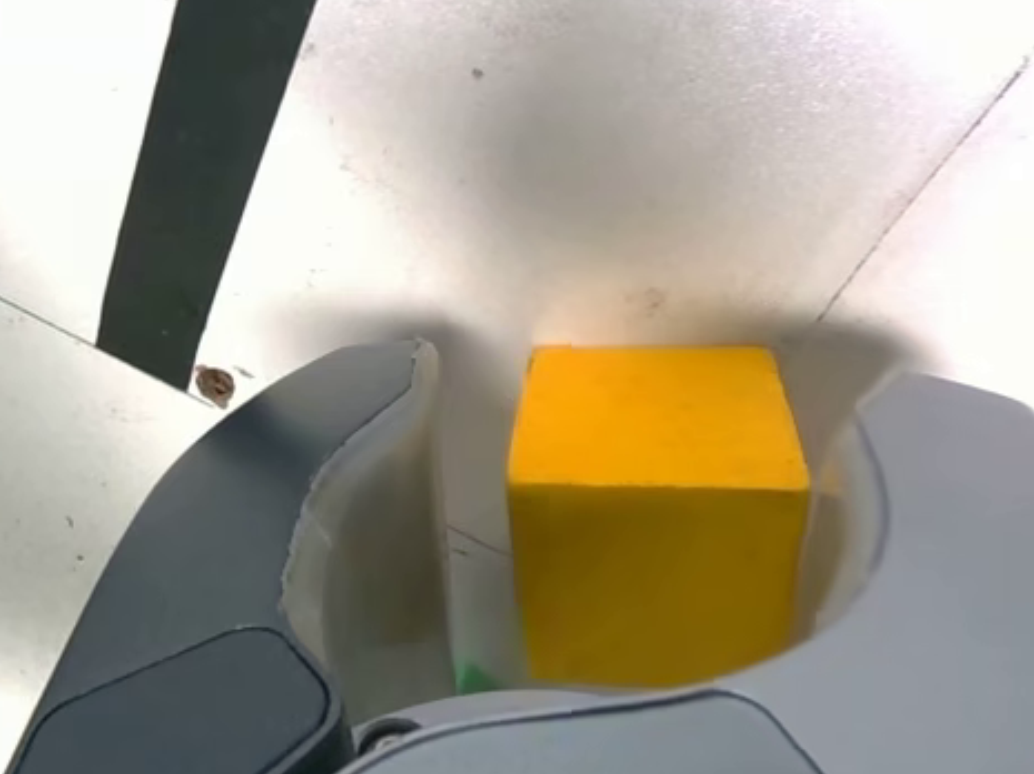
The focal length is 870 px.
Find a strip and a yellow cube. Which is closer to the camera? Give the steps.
Strip: at (219, 116), depth ≈ 14.1 cm
Yellow cube: at (654, 508), depth ≈ 11.6 cm
Depths: 11.6 < 14.1
Closer to the camera: yellow cube
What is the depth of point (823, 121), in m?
0.123
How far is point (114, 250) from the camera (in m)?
0.159
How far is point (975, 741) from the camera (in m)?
0.057
